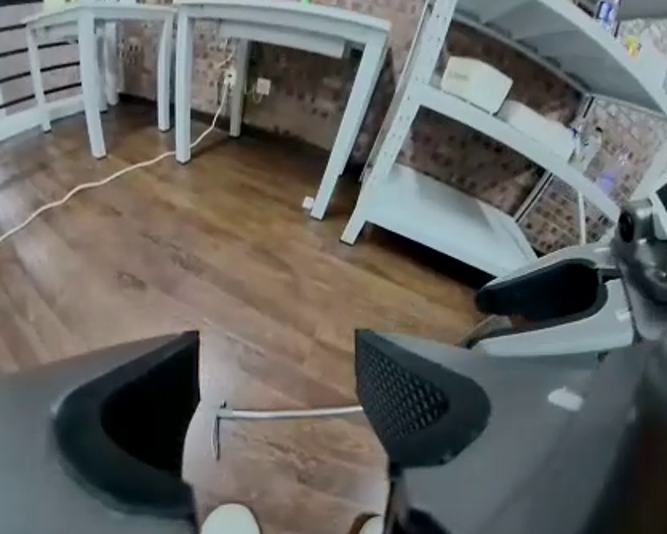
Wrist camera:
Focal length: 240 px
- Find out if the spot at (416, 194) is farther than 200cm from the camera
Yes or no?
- No.
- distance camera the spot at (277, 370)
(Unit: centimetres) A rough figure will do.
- Approximately 56cm.
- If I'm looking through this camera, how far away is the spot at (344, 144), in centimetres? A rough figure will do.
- Approximately 75cm.
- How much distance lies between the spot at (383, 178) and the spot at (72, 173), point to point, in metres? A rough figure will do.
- Approximately 1.30m.
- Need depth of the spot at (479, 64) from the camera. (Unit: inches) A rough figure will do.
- Approximately 20in.
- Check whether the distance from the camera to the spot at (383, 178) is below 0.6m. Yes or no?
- No.
